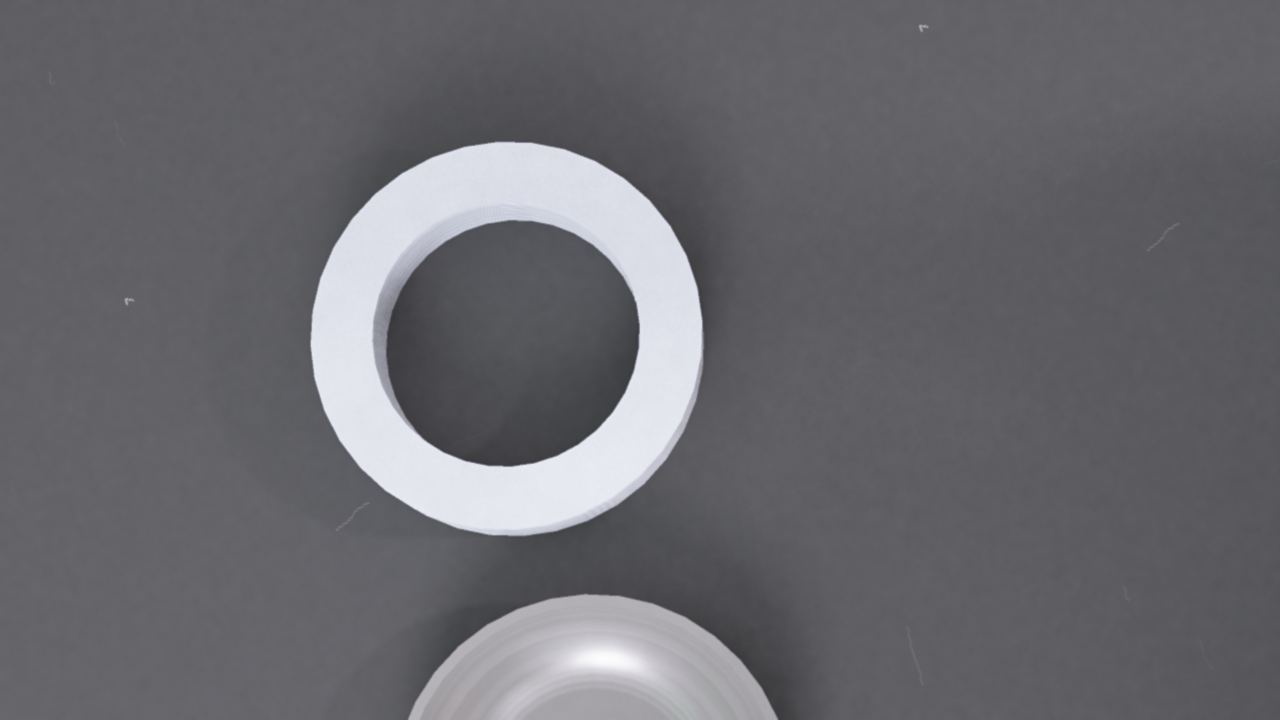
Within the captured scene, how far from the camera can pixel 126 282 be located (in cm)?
65.1

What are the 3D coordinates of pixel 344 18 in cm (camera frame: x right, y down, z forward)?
(-8.9, -10.3, 66.0)

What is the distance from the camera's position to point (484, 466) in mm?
613

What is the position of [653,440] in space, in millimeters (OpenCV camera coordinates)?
(4, 22, 612)

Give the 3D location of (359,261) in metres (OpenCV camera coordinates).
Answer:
(-0.080, -0.028, 0.624)

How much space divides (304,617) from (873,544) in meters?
0.17

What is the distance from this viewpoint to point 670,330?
0.62 metres

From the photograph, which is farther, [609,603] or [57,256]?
[57,256]

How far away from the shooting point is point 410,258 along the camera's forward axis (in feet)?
2.08

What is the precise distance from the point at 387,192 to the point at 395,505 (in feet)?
0.30

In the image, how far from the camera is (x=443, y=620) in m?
0.63

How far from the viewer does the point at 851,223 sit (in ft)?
2.11

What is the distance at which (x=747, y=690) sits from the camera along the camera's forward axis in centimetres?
60.4

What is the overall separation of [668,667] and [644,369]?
84 millimetres

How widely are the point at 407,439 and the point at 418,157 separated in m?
0.09

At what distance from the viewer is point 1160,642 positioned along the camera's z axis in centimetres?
62.1

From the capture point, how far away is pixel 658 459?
0.62 meters

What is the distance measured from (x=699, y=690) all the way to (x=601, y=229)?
0.436ft

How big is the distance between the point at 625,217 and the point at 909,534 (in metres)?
0.12
